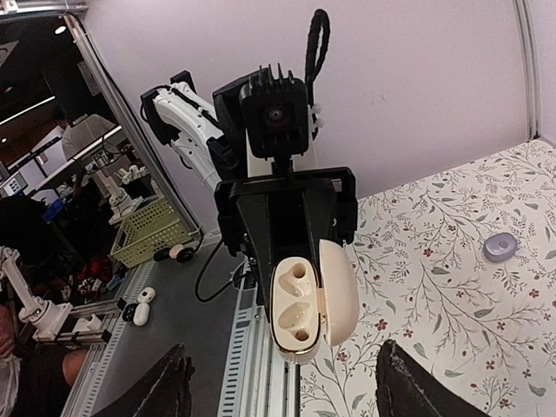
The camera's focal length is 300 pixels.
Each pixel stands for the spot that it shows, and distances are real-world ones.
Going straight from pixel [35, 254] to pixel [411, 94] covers 295 cm.
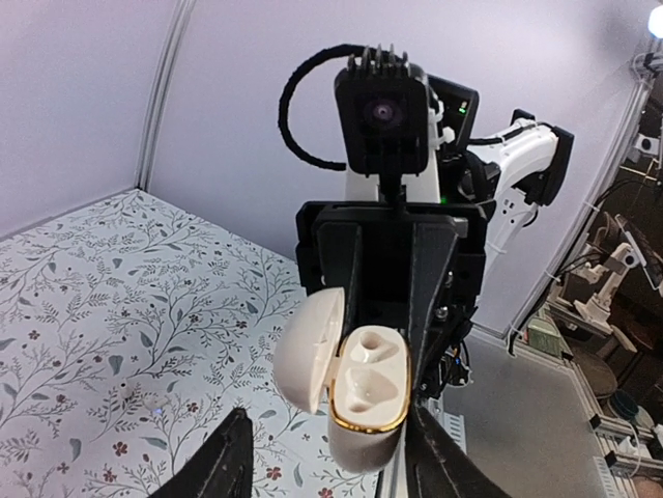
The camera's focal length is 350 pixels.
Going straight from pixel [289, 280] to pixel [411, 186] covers 54 cm.
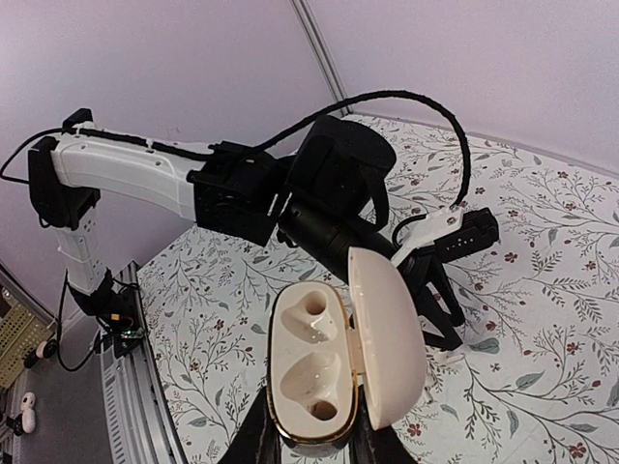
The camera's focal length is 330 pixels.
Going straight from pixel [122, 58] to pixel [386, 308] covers 79 cm.
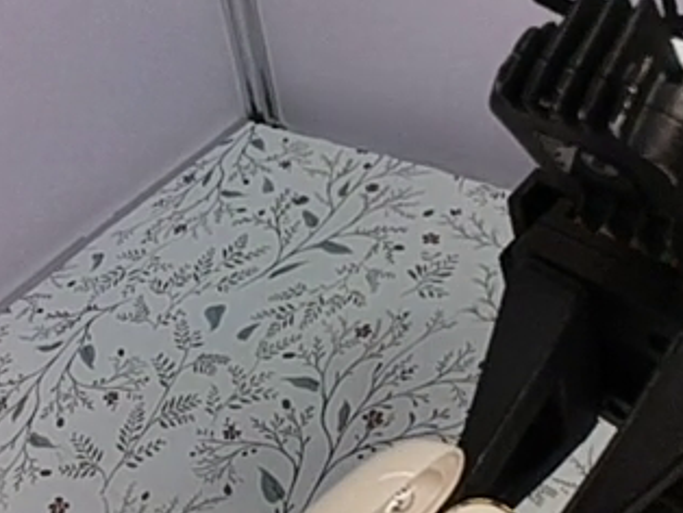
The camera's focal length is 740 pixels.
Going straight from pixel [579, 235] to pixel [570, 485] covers 34 cm.
